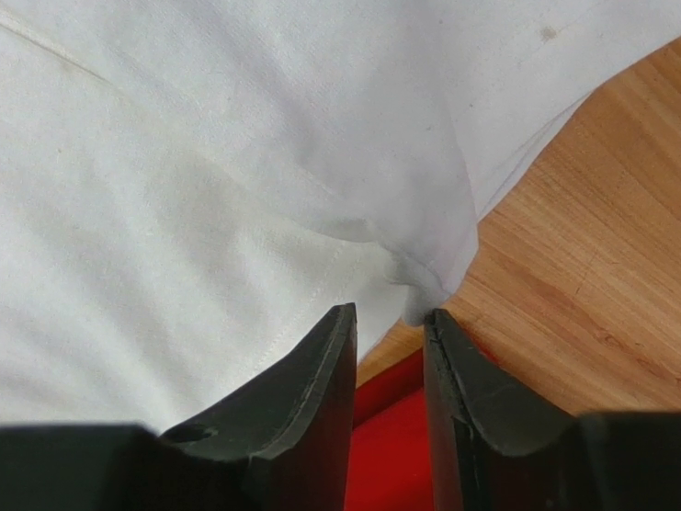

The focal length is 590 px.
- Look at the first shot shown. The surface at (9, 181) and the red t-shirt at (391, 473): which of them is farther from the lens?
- the red t-shirt at (391, 473)
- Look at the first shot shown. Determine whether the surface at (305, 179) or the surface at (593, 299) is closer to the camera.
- the surface at (305, 179)
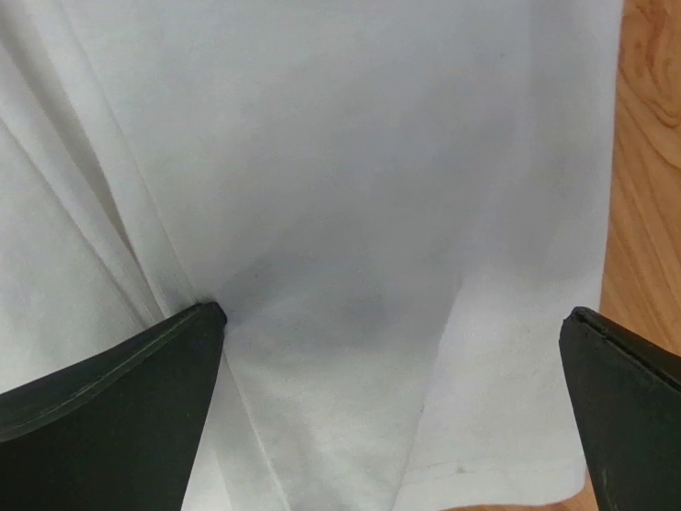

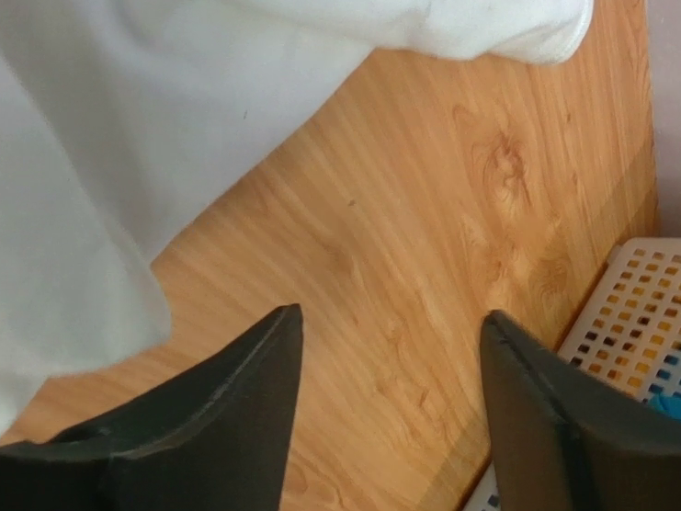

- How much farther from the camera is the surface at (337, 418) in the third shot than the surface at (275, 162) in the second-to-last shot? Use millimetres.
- 114 mm
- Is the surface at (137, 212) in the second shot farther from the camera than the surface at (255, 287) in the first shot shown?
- no
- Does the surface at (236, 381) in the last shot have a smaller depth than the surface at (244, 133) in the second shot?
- yes
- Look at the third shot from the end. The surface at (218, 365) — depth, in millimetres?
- 179 mm
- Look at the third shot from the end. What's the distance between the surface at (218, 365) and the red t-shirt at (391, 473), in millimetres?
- 82 mm
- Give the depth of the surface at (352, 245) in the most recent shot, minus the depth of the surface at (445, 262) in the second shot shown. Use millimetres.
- 59 mm
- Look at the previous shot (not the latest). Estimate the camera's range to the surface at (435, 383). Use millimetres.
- 189 mm
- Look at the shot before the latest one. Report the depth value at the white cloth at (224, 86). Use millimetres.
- 130 mm
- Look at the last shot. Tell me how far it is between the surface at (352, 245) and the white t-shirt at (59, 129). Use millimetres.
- 117 mm
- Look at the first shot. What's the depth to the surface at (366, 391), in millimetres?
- 197 mm
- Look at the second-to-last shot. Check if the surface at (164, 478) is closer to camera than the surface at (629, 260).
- yes
